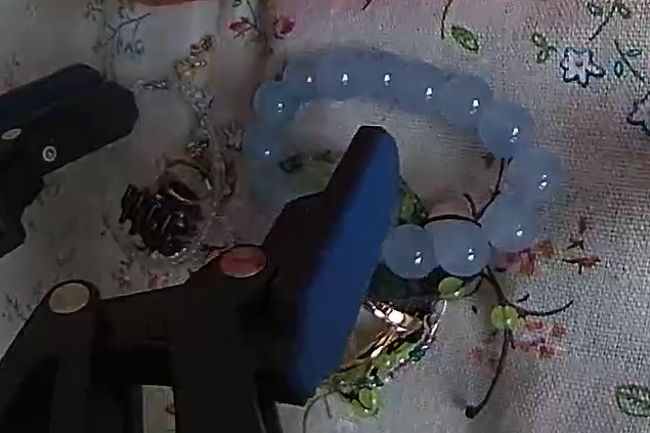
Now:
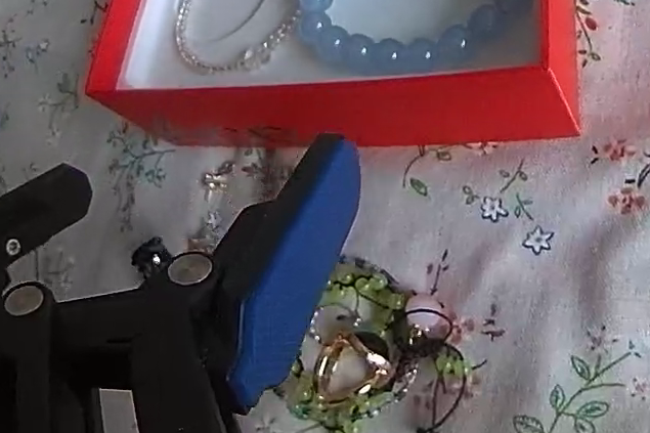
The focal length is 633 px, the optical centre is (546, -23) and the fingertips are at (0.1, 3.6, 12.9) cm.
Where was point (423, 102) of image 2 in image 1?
out of view
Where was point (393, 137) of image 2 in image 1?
out of view
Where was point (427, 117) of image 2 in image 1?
out of view
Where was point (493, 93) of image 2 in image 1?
out of view
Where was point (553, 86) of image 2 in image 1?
out of view
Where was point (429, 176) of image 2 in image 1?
[478, 20]
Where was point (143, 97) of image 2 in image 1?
out of view
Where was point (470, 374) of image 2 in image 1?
[547, 321]
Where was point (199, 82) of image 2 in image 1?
out of view
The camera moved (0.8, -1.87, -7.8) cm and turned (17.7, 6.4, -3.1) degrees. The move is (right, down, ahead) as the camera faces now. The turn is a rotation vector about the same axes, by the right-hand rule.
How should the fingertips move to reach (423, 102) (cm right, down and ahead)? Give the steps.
Match in image 1: out of view, so can't triangulate
Depth by eye ≈ 17.8 cm
Right of the camera ≈ -3.6 cm
Down from the camera ≈ 3.6 cm
Offset = (right, down, depth) − fingertips = (-3.6, 3.6, 17.8) − (0.1, 3.6, 12.9) = (-3.7, 0.0, 4.9) cm
Is that point where the fingertips would close? no
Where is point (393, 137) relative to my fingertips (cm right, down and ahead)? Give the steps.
Match in image 1: out of view, so can't triangulate
Depth by eye ≈ 20.7 cm
Right of the camera ≈ -5.2 cm
Down from the camera ≈ 5.5 cm
Offset = (right, down, depth) − fingertips = (-5.2, 5.5, 20.7) − (0.1, 3.6, 12.9) = (-5.3, 1.9, 7.8) cm
Is that point where the fingertips would close? no
